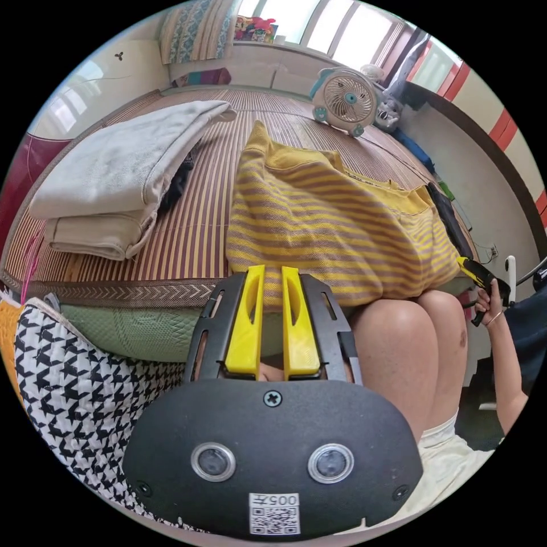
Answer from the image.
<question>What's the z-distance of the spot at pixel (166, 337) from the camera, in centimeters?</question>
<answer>Depth: 16.9 centimeters.</answer>
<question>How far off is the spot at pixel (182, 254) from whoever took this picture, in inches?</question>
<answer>Looks like 7.5 inches.</answer>
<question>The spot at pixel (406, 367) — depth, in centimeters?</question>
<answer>Close to 11.7 centimeters.</answer>
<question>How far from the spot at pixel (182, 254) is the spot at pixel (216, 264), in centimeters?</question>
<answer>~5.1 centimeters</answer>
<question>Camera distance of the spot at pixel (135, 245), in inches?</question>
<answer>Around 5.6 inches.</answer>
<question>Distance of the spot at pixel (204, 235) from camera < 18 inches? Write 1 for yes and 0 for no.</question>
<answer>1</answer>
